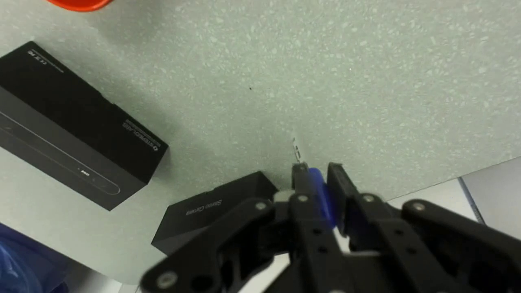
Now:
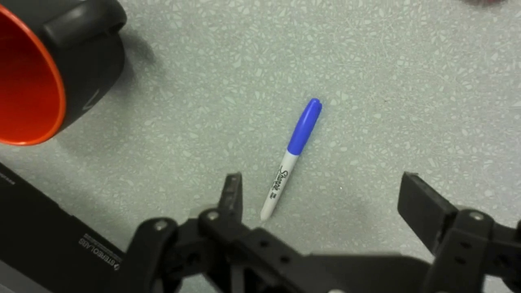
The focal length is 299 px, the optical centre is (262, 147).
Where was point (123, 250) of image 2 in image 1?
[159, 136]
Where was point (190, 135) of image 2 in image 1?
[216, 20]
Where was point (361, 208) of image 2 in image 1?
[366, 89]
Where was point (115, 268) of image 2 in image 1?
[154, 150]
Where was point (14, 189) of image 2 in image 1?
[63, 76]
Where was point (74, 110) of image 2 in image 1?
out of view
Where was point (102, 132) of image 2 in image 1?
[138, 20]
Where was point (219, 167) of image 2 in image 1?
[242, 52]
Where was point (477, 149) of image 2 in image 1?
[475, 26]
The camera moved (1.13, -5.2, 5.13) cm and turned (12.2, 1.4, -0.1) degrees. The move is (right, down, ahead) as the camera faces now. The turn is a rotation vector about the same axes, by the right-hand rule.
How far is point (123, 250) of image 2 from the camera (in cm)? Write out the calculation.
In image 1: (159, 136)
Lens distortion: small
With the camera's turn undone = (159, 136) rotated by (-12.2, -1.4, 0.1) degrees = (149, 200)
Parallax in y = 200 − 250 = -50 px
Pixels from centre = 200 − 147 = 53 px
Depth = (focal length × move down − pixels from centre × move ahead) / parallax = (299 × (-5.2) − 53 × 5.13) / (-50) = (-1554.8 − 271.89) / (-50) = -1826.69 / (-50) = 36.5 cm
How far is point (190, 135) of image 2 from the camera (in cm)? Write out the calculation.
In image 1: (216, 20)
Lens distortion: small
With the camera's turn undone = (216, 20) rotated by (-12.2, -1.4, 0.1) degrees = (212, 89)
Parallax in y = 89 − 135 = -46 px
Pixels from centre = 89 − 147 = -58 px
Depth = (focal length × move down − pixels from centre × move ahead) / parallax = (299 × (-5.2) − (-58) × 5.13) / (-46) = (-1554.8 − (-297.54)) / (-46) = -1257.26 / (-46) = 27.3 cm
